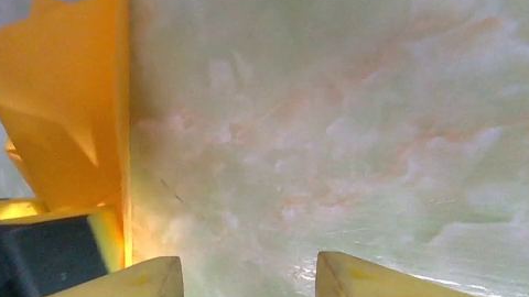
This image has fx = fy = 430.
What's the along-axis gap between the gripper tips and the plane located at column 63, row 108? 5.5in in the pointing direction.
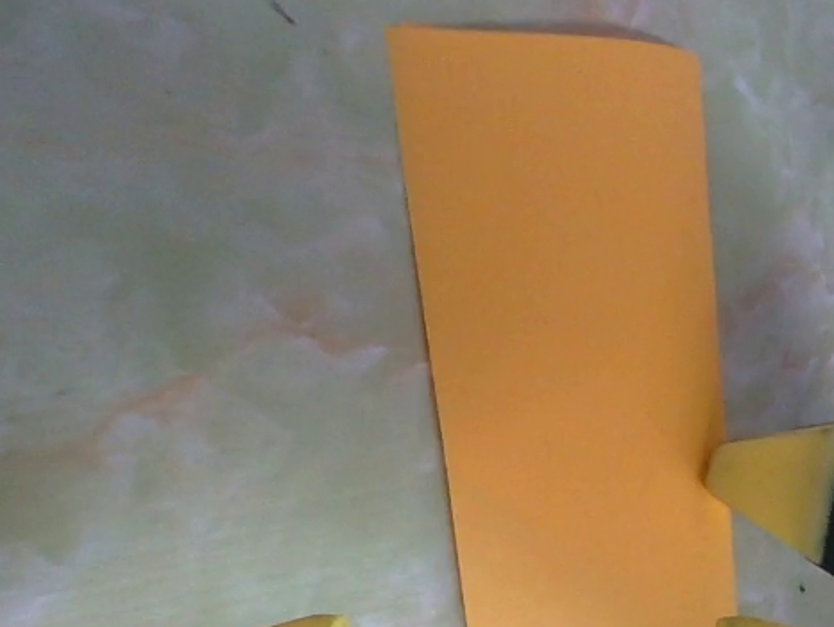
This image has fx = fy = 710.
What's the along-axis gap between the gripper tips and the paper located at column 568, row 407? 3.7in in the pointing direction.
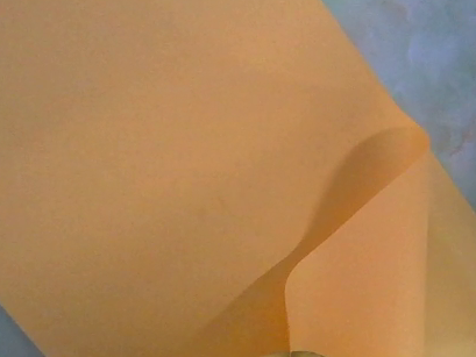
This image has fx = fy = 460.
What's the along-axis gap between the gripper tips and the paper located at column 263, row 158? 1.2in in the pointing direction.
